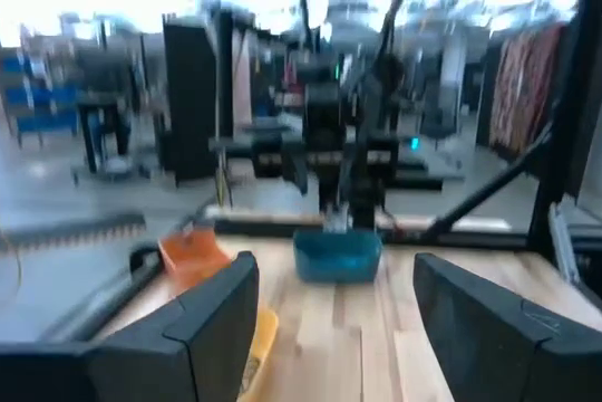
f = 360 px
The yellow basket at (x=265, y=327) is located 37.2 cm from the end effector's fingertips.
